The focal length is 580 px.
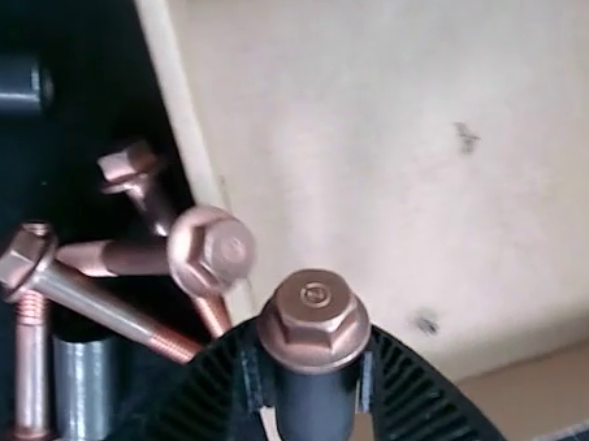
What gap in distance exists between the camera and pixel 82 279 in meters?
0.179

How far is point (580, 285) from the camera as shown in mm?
216

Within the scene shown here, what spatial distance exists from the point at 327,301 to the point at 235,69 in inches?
3.47

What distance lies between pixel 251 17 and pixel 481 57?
0.240 feet

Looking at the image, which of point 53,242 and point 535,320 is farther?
point 535,320

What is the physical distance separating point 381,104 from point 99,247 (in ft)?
0.312

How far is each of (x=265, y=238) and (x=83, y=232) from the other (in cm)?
5.5

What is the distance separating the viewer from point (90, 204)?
0.605 feet

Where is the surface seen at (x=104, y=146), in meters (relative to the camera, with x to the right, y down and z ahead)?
(-0.055, -0.022, 0.180)

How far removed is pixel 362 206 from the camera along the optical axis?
0.193 meters

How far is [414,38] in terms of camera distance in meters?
0.181

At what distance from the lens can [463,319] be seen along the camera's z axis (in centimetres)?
21.2

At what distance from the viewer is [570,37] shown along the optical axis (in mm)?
188

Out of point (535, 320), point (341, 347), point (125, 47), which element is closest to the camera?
point (341, 347)

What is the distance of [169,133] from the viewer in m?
0.182

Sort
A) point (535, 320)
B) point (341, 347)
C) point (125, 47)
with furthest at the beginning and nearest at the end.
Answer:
point (535, 320), point (125, 47), point (341, 347)

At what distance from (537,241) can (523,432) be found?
0.222 feet

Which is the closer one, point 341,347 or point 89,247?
point 341,347

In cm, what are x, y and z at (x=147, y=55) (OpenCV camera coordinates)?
(-4.1, -4.7, 17.4)

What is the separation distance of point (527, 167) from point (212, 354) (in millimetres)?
135

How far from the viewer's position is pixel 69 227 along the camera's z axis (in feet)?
0.607

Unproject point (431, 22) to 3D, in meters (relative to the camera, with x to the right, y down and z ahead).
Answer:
(0.042, -0.061, 0.181)
